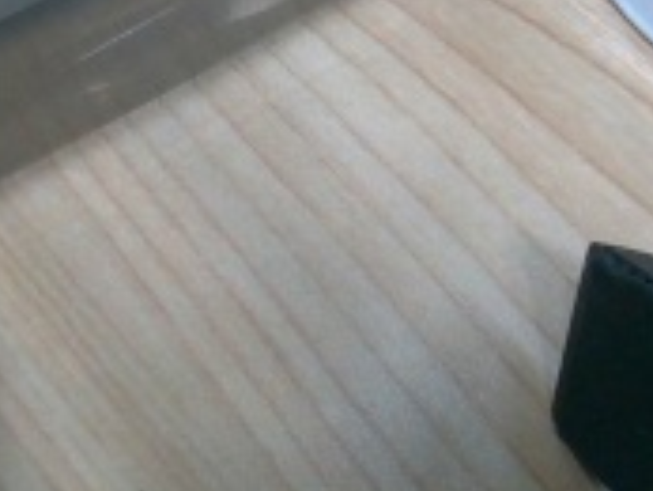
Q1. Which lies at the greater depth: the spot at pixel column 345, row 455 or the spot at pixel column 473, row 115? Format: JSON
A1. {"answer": "spot at pixel column 473, row 115"}

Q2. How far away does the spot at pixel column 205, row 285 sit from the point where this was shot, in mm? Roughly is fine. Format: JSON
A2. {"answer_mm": 109}

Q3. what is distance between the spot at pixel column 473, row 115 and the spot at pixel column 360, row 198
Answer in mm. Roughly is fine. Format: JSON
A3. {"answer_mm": 24}

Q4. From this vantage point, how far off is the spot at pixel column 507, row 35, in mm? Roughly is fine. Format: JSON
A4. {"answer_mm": 139}

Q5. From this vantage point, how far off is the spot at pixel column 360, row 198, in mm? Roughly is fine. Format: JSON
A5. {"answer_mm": 119}

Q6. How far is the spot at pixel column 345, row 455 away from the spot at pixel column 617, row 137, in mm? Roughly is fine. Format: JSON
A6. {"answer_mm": 65}

